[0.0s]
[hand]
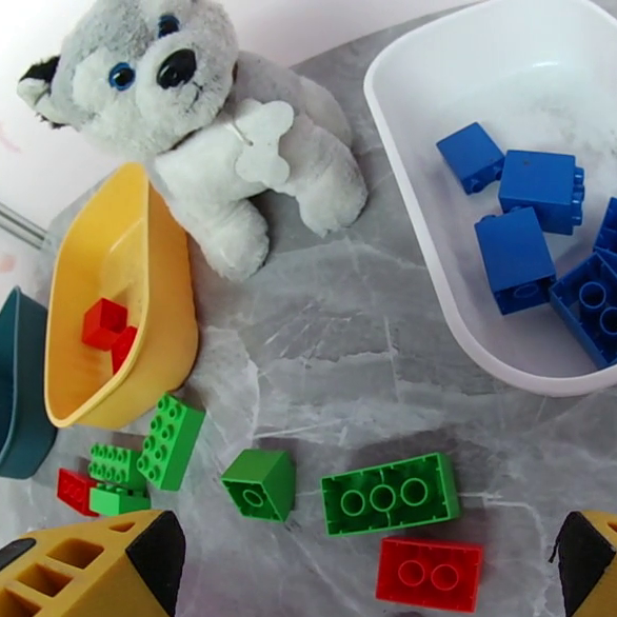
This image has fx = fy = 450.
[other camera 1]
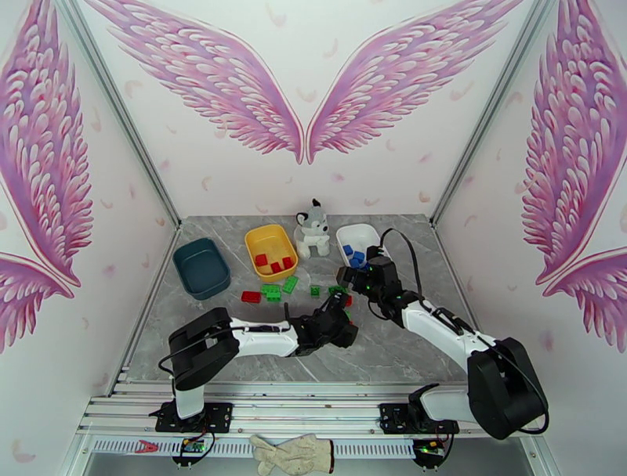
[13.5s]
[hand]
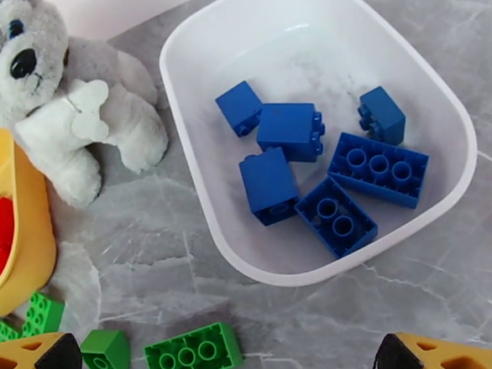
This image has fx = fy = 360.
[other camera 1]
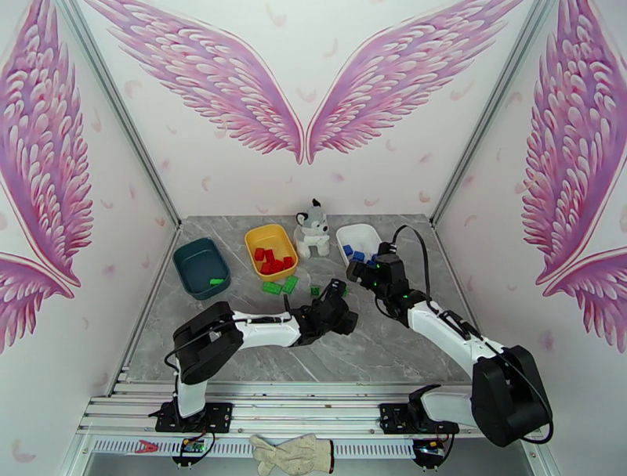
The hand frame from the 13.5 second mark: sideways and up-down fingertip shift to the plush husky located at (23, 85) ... 13.5 centimeters to the left and 5.1 centimeters up
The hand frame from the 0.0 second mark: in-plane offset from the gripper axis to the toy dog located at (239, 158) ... 7.6 centimeters to the left and 6.0 centimeters up
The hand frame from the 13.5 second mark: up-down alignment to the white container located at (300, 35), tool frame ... 6.7 centimeters up
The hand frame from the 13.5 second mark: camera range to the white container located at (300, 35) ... 30.8 centimeters
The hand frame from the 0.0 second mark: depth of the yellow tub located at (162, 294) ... 28.1 centimeters
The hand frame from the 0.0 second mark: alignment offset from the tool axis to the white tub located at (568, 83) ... 13.7 centimeters to the right and 11.7 centimeters up
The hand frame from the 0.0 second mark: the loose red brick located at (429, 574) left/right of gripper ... right
